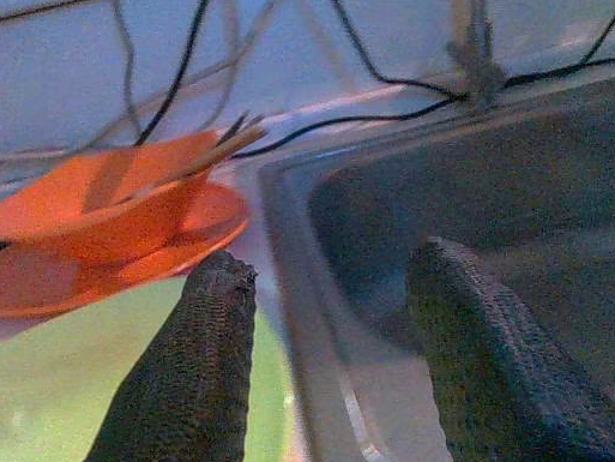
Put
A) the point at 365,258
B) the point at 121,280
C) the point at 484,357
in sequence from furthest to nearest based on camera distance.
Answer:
the point at 365,258
the point at 121,280
the point at 484,357

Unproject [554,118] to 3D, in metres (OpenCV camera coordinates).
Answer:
(0.261, -0.119, 0.516)

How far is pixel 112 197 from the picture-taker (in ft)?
1.42

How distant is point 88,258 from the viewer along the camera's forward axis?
34.3 cm

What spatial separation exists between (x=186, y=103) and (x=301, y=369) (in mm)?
396

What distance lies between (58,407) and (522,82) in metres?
0.58

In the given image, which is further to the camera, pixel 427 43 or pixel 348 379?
pixel 427 43

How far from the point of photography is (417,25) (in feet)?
1.78

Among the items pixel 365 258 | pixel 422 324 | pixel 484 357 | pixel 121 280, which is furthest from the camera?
pixel 365 258

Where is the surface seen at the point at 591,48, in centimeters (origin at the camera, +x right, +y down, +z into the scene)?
(33.9, -21.8, 58.4)

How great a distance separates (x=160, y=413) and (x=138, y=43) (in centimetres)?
51.2

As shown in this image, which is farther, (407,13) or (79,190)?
(407,13)

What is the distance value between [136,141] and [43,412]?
0.35 metres

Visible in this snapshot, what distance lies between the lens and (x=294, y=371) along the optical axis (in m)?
0.23

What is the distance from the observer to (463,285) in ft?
0.27

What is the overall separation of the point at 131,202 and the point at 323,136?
0.30 metres

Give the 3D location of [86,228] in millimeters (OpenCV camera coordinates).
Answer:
(-140, -1, 302)

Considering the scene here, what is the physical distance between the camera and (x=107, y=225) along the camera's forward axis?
30.9 centimetres

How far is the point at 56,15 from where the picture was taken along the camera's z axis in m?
0.48

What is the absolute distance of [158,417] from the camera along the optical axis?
6.0 cm

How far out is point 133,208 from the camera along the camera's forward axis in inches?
12.09

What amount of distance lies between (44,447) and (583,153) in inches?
21.85

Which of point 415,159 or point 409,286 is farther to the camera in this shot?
point 415,159
